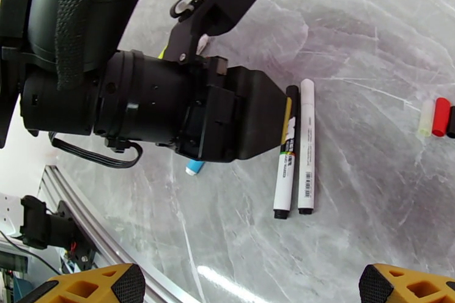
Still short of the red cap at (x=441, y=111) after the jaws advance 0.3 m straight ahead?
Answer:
No
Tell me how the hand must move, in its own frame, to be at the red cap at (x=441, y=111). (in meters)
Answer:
It's 0.19 m to the right, 0.03 m up and 0.14 m forward in the gripper's frame.
